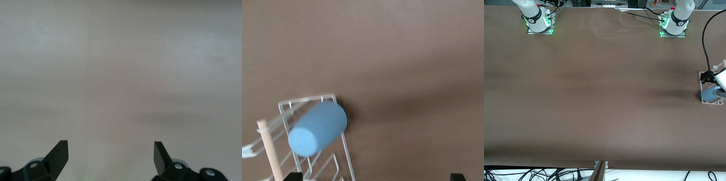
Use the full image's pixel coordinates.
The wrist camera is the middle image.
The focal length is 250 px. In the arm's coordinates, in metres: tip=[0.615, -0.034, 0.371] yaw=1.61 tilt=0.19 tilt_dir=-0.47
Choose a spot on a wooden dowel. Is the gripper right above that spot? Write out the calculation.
Wooden dowel: pixel (272, 152)
Where the gripper would land: (404, 70)
Gap right in the picture ≈ -0.212 m
Gap up in the picture ≈ -0.106 m
Picture right, in the arm's axes = (cos(yaw), sin(yaw)) = (cos(1.61), sin(1.61)) = (-0.039, 0.999)
Picture up, in the arm's axes = (-sin(yaw), cos(yaw)) = (-0.999, -0.039)
Move = gap right * picture right + gap up * picture up = -0.212 * (-0.039, 0.999) + (-0.106) * (-0.999, -0.039) = (0.114, -0.208) m
New position = tip + move = (0.615, -0.034) + (0.114, -0.208) = (0.729, -0.242) m
Length of the move = sqrt(0.114^2 + (-0.208)^2) = 0.237 m
Lined up (within 0.02 m)? 0.237 >= 0.02, so no
